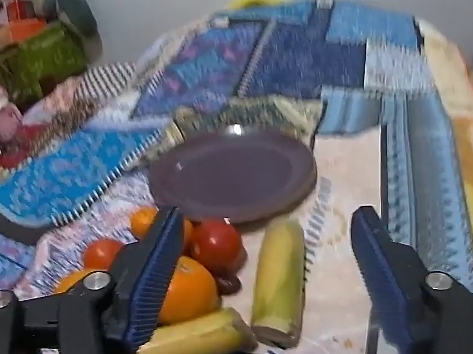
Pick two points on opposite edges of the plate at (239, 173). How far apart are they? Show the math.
Physical size ≈ 19.1 cm
Opposite edges: (154, 197), (311, 154)
Apparent size = √((311 - 154)² + (197 - 154)²) = 163 px
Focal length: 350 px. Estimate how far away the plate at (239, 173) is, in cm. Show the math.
Depth = focal length · physical size / apparent size = 350 · 19.1 / 163 = 41.0 cm
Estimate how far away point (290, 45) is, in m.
0.670
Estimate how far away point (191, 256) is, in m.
0.298
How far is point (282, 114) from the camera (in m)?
0.532
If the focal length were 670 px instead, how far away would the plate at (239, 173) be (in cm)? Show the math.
Depth = focal length · physical size / apparent size = 670 · 19.1 / 163 = 78.5 cm
